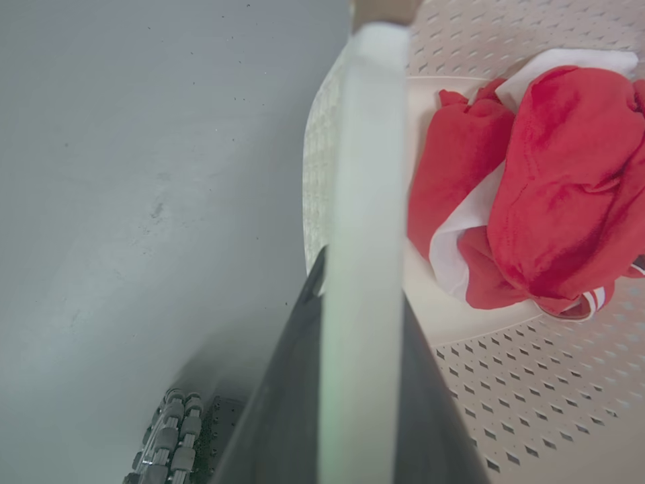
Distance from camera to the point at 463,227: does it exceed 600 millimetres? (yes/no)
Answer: No.
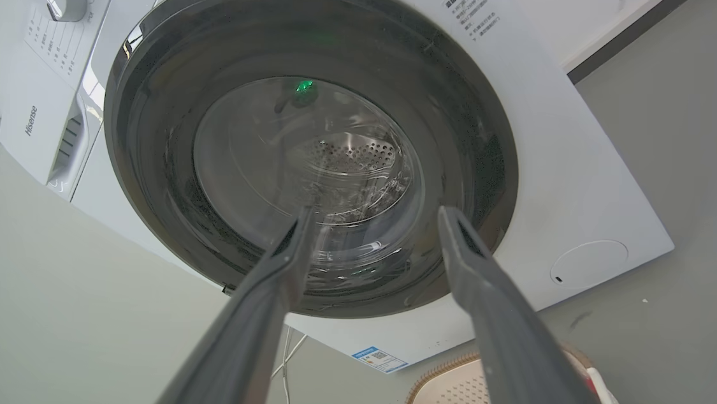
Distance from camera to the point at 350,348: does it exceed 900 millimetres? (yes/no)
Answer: No.
